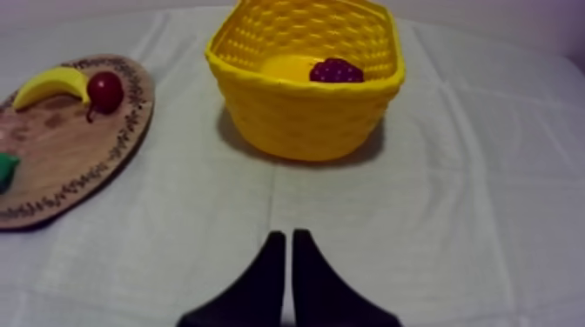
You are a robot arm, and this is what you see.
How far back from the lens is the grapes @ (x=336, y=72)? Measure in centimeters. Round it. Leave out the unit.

35

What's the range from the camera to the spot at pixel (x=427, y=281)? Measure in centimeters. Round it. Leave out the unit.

25

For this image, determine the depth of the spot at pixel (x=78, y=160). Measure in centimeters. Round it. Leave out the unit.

32

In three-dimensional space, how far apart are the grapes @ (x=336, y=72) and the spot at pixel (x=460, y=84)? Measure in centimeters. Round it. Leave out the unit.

22

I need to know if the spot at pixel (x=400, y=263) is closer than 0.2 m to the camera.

No

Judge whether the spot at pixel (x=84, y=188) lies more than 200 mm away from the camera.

Yes

